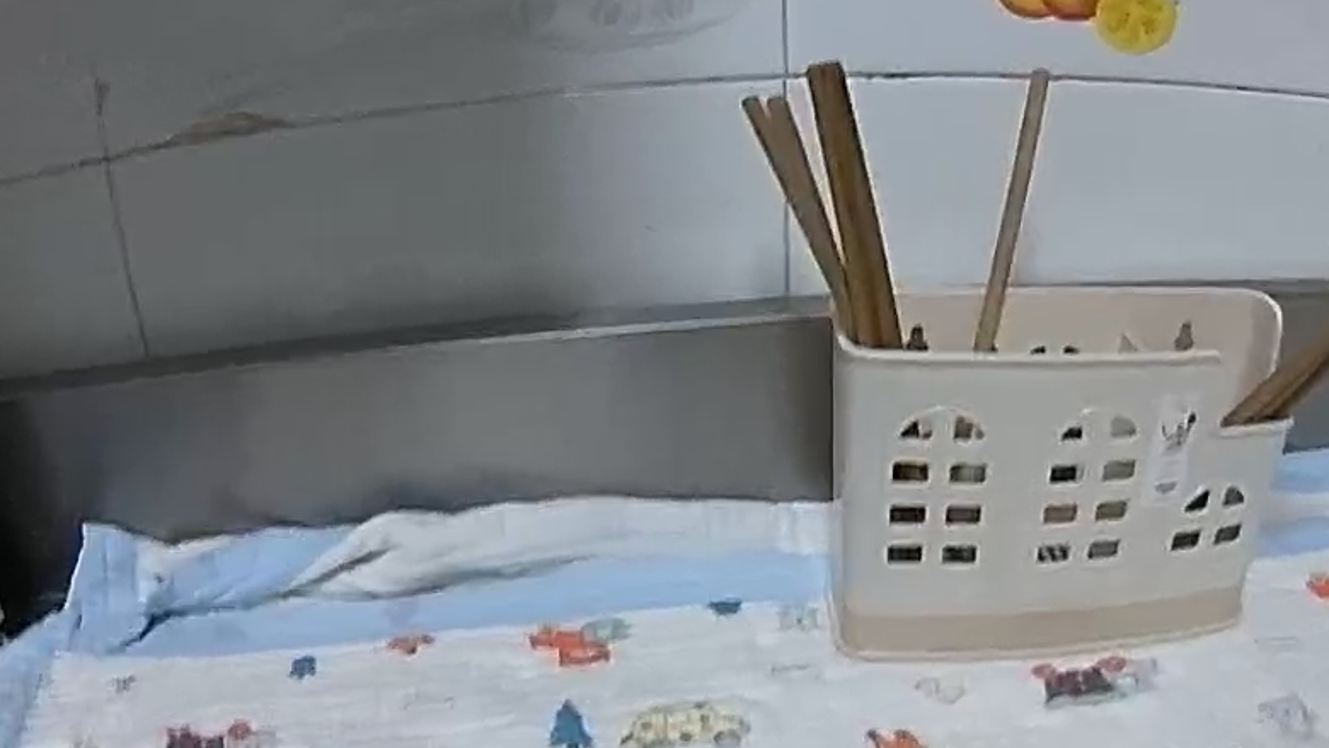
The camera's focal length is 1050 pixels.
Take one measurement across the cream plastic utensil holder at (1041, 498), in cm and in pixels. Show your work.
Physical size ≈ 15.7 cm
Opposite edges: (1059, 288), (1063, 652)
Apparent size = √((1063 − 1059)² + (652 − 288)²) = 364 px
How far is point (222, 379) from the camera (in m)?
0.46
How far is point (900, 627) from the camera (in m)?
0.44
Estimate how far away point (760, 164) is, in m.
0.48
